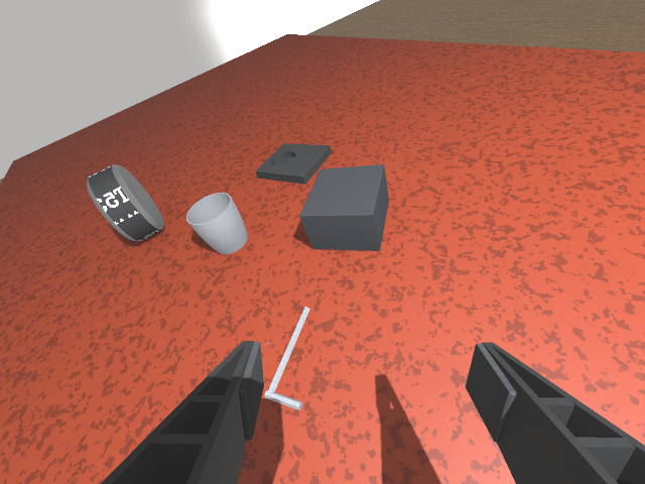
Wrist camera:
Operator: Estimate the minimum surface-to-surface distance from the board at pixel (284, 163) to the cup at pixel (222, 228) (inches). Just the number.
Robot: 3.3
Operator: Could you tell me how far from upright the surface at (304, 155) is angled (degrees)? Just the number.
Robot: 90
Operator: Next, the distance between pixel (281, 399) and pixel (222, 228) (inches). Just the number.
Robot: 6.2
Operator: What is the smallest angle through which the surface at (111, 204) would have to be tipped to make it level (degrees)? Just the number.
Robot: 58
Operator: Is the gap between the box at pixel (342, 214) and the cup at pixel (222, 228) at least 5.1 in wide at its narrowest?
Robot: Nope.
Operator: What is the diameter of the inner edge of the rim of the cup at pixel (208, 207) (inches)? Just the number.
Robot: 1.7
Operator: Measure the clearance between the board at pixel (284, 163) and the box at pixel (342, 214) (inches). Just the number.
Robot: 2.1
